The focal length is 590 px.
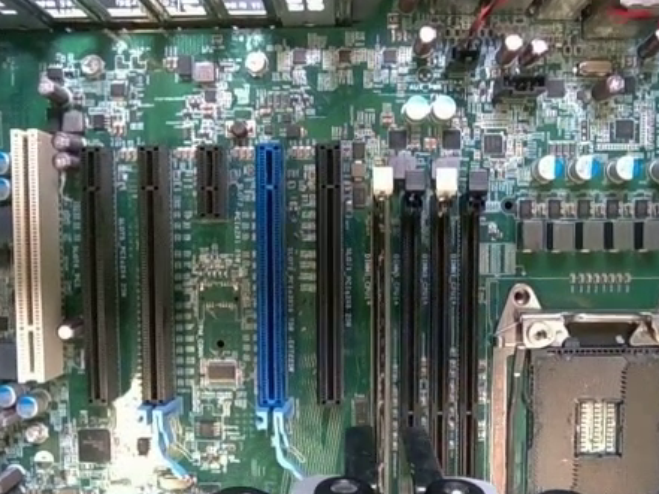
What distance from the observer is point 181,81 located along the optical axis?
8.27 inches

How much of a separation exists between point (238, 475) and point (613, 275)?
0.15 metres

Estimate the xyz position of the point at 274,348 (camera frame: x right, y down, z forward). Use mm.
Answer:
(-19, 35, 203)

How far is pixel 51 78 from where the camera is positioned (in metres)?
0.21

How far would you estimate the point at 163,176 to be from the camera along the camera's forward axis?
0.20 metres

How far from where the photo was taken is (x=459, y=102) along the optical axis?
20.7cm

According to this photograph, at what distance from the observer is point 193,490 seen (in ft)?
0.69

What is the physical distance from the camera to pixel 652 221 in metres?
0.20

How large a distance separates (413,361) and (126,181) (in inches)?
4.71

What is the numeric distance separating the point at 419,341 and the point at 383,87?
9.0cm

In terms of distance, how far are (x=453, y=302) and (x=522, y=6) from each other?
10.2 centimetres

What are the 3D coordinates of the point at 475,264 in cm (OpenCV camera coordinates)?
(5.1, 0.6, 20.4)

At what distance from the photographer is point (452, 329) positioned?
0.20 m

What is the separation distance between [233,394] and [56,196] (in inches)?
3.68

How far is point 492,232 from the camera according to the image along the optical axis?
20.6 centimetres

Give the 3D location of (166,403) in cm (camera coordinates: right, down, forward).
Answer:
(-5.7, 5.5, 20.4)

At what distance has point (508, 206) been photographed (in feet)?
0.67

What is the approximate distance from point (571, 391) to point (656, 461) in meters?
0.04
